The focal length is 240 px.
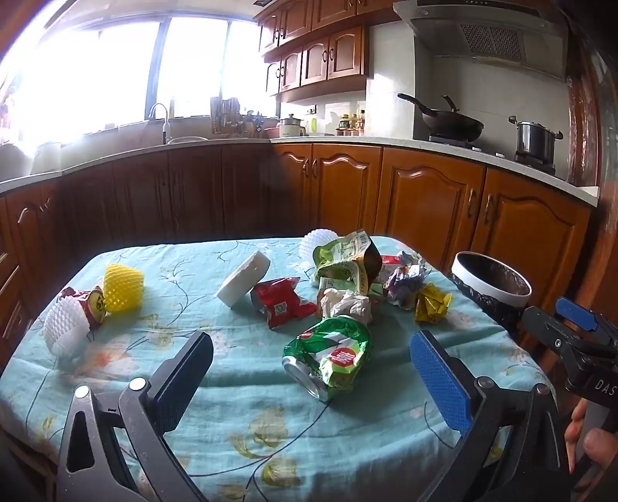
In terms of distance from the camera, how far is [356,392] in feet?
0.73

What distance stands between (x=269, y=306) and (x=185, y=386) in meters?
0.23

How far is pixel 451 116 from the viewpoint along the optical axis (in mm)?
795

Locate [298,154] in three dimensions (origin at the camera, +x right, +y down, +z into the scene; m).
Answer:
(-0.074, -0.667, 1.389)

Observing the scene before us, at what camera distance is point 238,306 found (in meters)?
0.35

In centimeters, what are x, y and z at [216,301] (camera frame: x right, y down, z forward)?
(-14.9, 6.2, 36.2)

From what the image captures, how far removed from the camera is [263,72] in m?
1.76

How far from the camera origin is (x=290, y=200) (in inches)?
62.21

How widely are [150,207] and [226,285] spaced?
4.383ft

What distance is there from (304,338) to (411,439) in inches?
6.14

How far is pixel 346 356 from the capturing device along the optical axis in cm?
22.7

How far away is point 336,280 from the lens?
13.54 inches

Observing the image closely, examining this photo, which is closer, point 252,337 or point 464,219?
point 252,337

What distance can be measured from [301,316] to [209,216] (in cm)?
143.2

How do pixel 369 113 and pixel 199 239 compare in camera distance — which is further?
pixel 199 239

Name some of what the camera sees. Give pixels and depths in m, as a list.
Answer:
- red wrapper [278, 302]: 0.315 m
- green bag [344, 257]: 0.334 m
- crushed green can [328, 357]: 0.229 m
- crumpled white paper [346, 305]: 0.273 m
- wok [452, 124]: 0.824 m
- white foam block [243, 284]: 0.331 m

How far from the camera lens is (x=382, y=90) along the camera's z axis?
1.13 metres

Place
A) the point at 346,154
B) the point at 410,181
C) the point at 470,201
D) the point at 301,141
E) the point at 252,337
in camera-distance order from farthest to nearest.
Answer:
the point at 301,141 > the point at 346,154 > the point at 410,181 > the point at 470,201 > the point at 252,337
